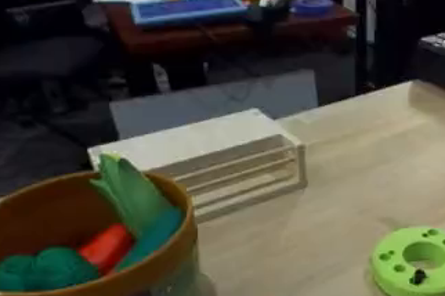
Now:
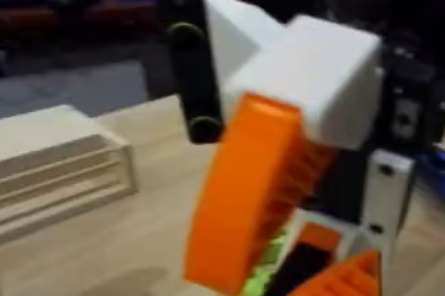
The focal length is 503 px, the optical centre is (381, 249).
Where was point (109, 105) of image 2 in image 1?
[289, 109]
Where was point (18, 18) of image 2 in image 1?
[222, 35]
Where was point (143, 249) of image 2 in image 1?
[308, 236]
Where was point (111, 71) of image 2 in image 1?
[289, 79]
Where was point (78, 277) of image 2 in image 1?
[255, 255]
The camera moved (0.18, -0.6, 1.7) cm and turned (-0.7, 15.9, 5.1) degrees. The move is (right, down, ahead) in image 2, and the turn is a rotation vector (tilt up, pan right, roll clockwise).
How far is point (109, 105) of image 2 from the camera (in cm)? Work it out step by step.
Same point in image 1: (289, 109)
Lens distortion: small
Corrected for the turn = (289, 109) rotated by (0.7, -15.9, -5.1) degrees = (118, 104)
Shift in x = 118 - 109 = 9 px, too small to triangulate
Depth by eye ≈ 143.9 cm
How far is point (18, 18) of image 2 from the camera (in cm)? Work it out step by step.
Same point in image 1: (222, 35)
Lens distortion: small
Corrected for the turn = (222, 35) rotated by (0.7, -15.9, -5.1) degrees = (24, 19)
Shift in x = 24 - 18 = 6 px, too small to triangulate
Depth by eye ≈ 116.5 cm
